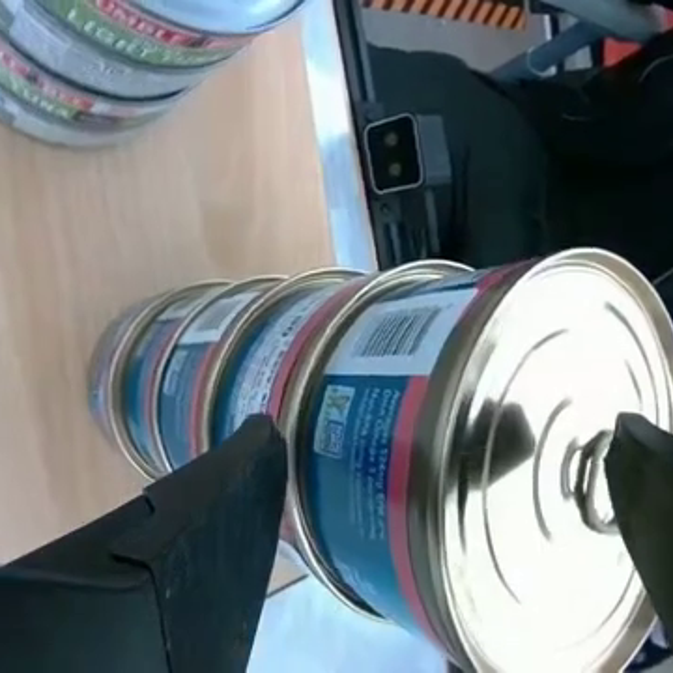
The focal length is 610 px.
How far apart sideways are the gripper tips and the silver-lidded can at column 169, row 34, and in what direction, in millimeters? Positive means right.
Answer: -69
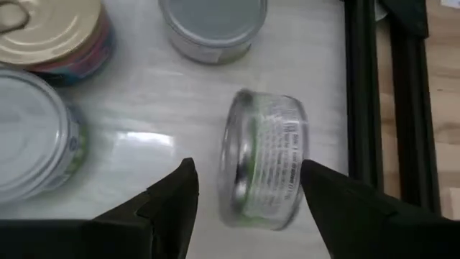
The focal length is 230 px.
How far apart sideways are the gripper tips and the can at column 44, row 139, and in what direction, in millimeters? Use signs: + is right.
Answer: -128
